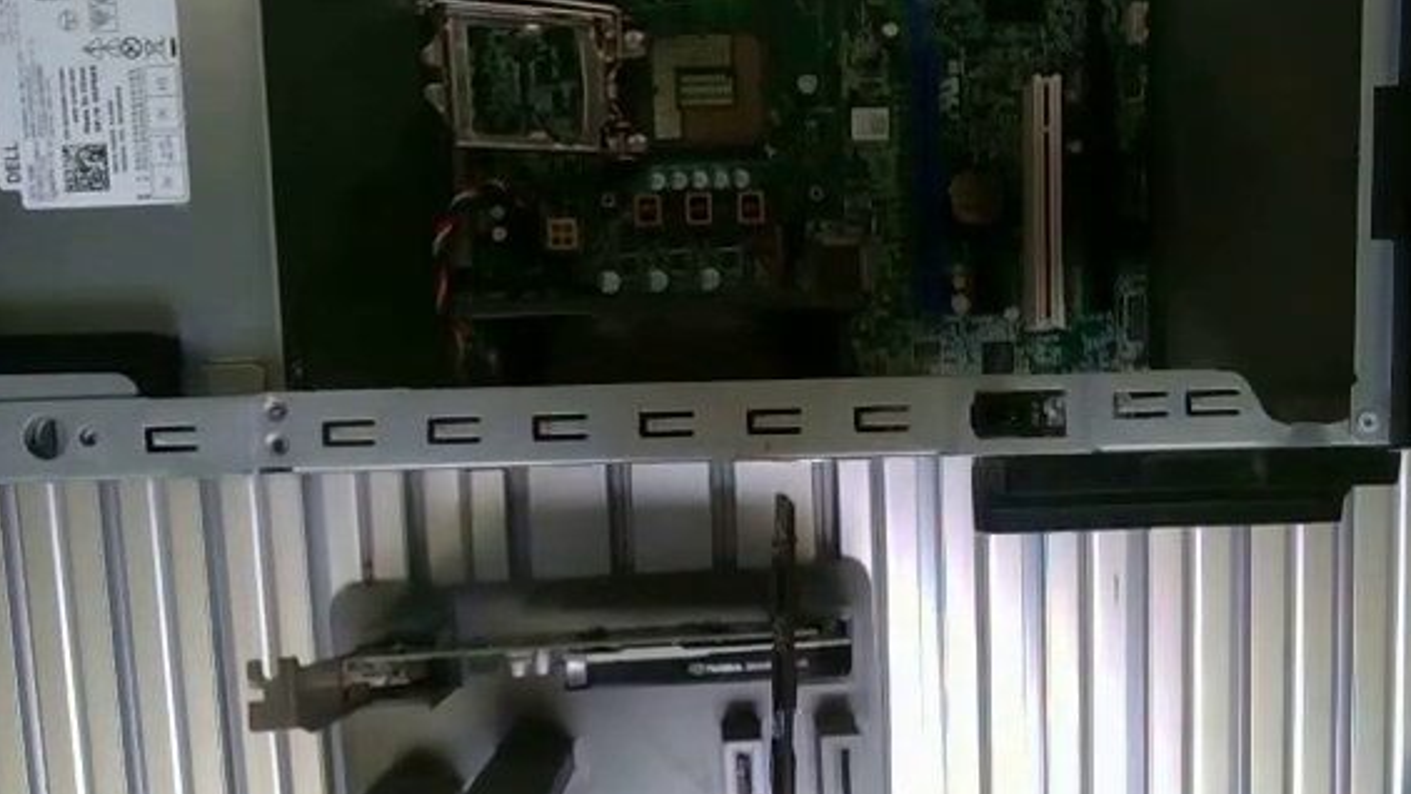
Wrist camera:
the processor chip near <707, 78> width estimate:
3.9 cm
